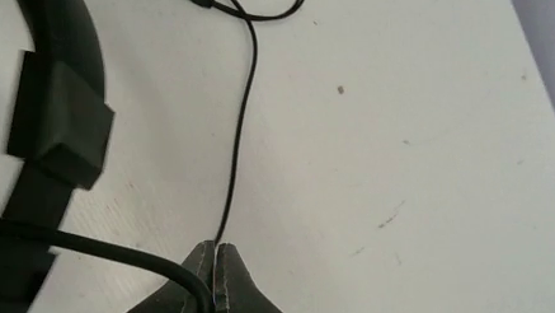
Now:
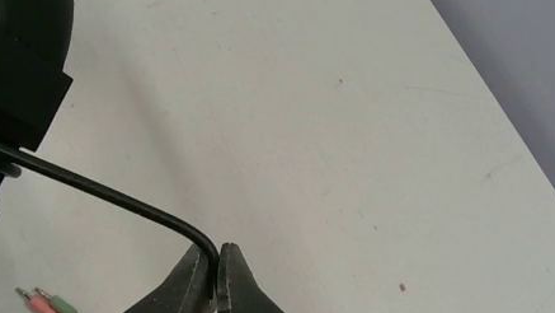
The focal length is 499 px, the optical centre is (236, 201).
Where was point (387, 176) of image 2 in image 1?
out of view
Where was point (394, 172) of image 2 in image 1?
out of view
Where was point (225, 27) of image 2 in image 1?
out of view
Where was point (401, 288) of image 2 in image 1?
[340, 91]
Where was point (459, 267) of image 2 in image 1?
[400, 69]
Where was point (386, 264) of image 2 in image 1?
[325, 65]
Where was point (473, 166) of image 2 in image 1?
out of view
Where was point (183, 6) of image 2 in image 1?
out of view
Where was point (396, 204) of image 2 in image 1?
out of view
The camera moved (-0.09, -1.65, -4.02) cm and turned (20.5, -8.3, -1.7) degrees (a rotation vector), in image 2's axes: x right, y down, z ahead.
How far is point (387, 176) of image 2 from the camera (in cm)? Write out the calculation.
Same point in image 1: out of view, so can't triangulate
Depth ≈ 46.2 cm
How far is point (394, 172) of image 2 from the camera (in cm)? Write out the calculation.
Same point in image 1: out of view, so can't triangulate
Depth ≈ 46.5 cm
